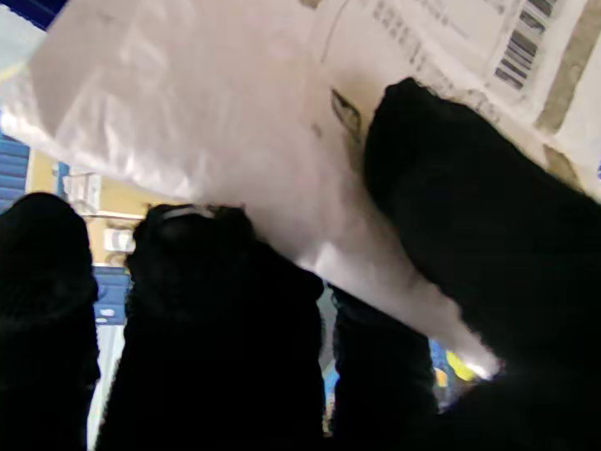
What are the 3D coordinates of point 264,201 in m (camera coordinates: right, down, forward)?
(-0.008, -0.005, 0.089)

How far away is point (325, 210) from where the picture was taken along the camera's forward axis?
0.092 metres

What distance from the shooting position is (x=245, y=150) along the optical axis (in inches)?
3.49

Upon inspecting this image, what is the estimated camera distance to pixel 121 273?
0.474 meters

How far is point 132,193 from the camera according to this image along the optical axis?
486mm

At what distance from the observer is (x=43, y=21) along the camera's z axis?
0.357 metres

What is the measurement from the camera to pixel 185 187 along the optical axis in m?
0.087

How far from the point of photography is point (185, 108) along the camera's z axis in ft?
0.281

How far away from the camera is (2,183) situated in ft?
1.344

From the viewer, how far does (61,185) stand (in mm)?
444

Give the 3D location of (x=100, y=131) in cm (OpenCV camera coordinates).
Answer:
(-3.8, -1.8, 8.1)
